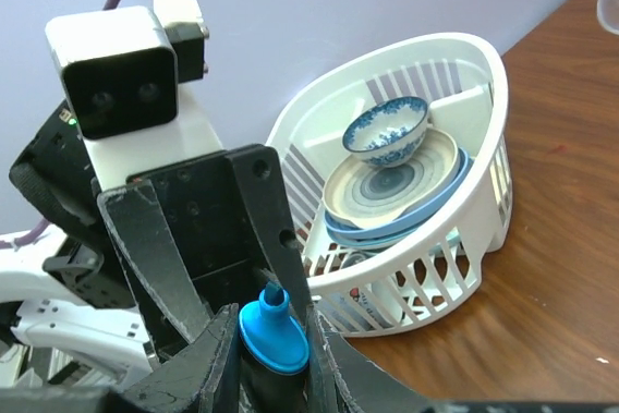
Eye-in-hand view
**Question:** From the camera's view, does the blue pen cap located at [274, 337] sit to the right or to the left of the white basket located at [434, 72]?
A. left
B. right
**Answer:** A

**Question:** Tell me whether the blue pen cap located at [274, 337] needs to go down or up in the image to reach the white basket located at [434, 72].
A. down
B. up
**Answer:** B

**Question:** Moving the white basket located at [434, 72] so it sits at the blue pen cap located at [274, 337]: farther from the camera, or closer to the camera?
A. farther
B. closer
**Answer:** B

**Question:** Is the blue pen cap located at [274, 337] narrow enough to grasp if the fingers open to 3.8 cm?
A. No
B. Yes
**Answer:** B

